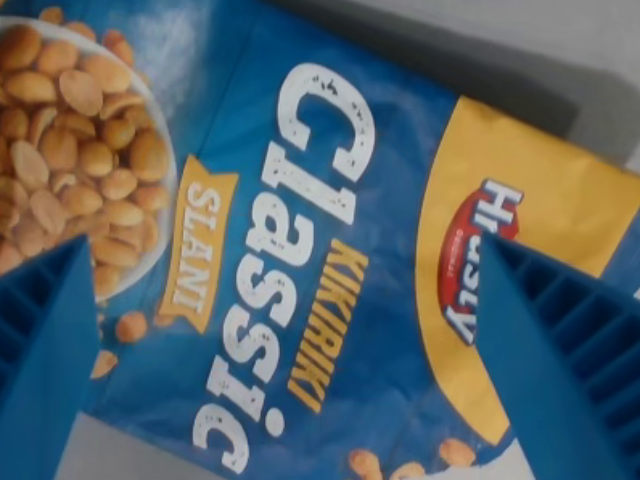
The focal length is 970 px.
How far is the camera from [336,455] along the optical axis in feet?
0.954

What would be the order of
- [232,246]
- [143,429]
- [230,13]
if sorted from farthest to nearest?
[143,429], [232,246], [230,13]

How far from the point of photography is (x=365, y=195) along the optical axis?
268 millimetres

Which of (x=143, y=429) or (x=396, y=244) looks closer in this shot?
(x=396, y=244)

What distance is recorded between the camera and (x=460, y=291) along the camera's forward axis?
0.272 m

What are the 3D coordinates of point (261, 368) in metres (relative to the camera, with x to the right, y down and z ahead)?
(-0.018, 0.039, 0.290)

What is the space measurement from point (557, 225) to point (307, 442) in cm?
9.8

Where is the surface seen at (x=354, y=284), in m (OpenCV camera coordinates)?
(0.010, 0.013, 0.279)

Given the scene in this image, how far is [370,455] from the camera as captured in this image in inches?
11.35

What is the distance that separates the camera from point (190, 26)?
258 mm

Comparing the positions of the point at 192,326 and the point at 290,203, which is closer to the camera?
the point at 290,203

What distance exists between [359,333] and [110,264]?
76 millimetres

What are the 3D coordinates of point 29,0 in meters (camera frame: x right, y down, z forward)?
(-0.076, -0.063, 0.254)

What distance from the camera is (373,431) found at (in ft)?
0.938

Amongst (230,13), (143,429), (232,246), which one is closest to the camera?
(230,13)

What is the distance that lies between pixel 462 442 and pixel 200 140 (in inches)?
4.53

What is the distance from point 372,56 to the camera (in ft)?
0.848

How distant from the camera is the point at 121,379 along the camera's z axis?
0.980 ft

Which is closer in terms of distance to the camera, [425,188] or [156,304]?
[425,188]

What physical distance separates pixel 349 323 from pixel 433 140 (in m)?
0.059

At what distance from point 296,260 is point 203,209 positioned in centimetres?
3.0

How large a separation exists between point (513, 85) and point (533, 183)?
0.116 ft

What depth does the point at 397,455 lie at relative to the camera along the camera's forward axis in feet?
0.941
